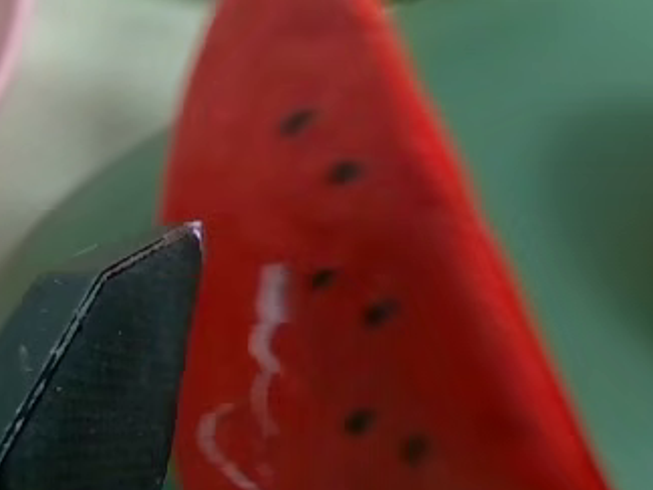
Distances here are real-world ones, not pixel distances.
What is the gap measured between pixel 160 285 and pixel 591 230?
0.123 meters

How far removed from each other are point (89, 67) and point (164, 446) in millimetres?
119

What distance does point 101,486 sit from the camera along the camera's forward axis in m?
0.075

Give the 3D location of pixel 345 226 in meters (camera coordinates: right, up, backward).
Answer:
(0.003, 0.002, -0.095)

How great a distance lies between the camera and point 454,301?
8.4 cm

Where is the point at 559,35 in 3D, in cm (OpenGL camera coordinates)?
(6.4, 5.8, -21.0)

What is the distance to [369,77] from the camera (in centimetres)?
9.4

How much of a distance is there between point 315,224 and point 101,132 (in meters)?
0.095

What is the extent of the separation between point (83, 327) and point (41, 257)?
9.7cm

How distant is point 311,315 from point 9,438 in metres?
0.044

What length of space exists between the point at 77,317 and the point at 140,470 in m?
0.020

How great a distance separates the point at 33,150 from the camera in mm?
174

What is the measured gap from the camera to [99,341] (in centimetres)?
7.5

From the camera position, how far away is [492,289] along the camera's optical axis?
85mm

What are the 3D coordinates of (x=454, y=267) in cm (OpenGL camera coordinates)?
(1.4, -0.2, -8.5)

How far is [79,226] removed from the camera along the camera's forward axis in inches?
6.56

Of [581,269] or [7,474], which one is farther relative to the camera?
[581,269]

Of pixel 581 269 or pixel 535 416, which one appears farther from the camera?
pixel 581 269

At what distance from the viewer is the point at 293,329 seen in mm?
104

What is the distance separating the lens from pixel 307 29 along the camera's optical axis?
0.333 feet
